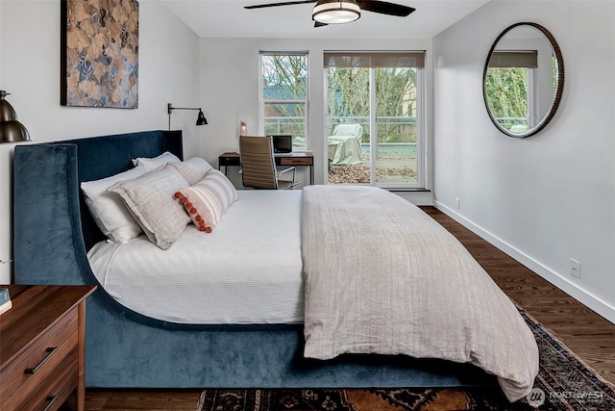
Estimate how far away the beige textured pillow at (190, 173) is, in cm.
283.4
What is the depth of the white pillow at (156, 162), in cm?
271.3
